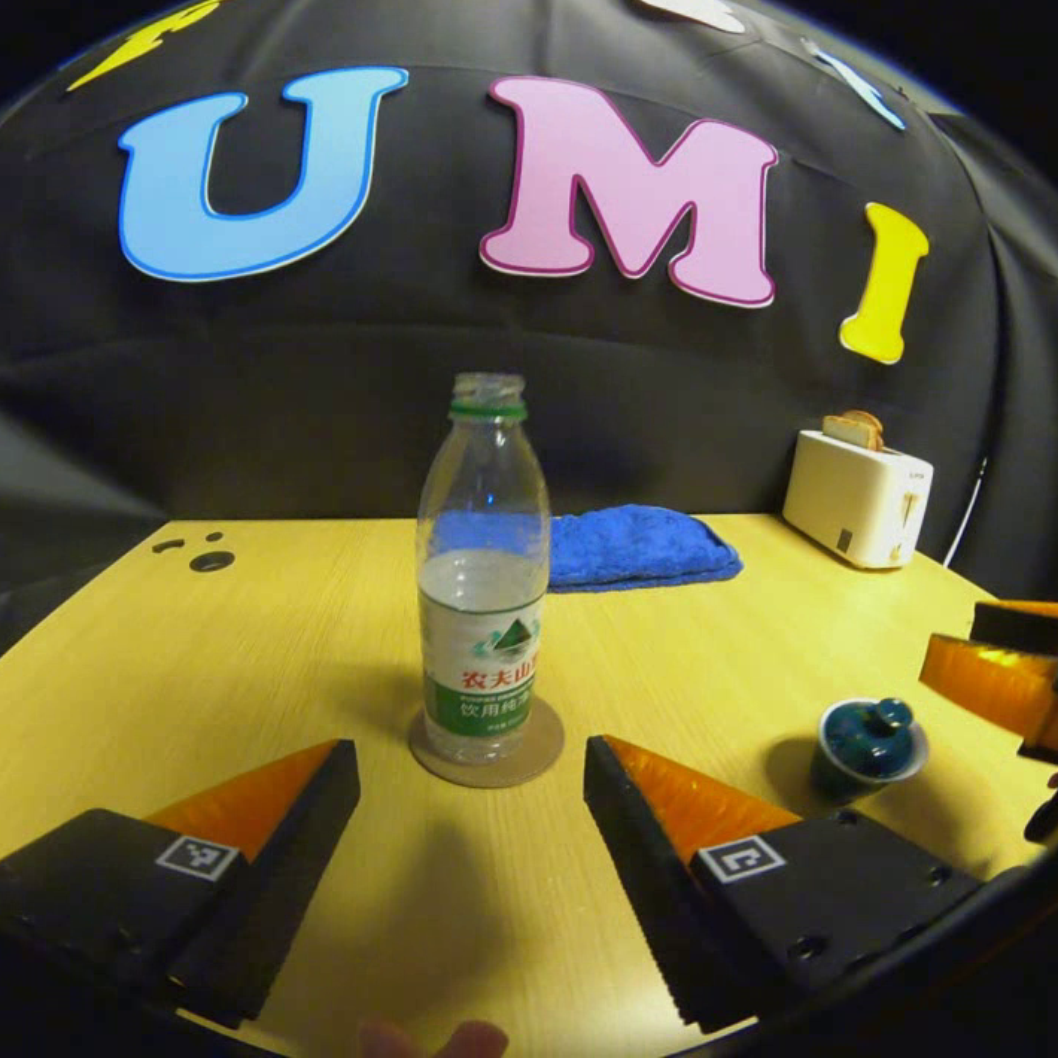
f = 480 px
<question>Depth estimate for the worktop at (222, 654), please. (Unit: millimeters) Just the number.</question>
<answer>329</answer>
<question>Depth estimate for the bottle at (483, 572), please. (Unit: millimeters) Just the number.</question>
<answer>189</answer>
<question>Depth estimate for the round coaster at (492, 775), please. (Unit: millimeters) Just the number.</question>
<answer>234</answer>
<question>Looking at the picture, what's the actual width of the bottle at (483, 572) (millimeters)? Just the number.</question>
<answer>54</answer>
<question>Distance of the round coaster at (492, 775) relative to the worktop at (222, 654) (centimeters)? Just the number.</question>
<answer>23.4</answer>
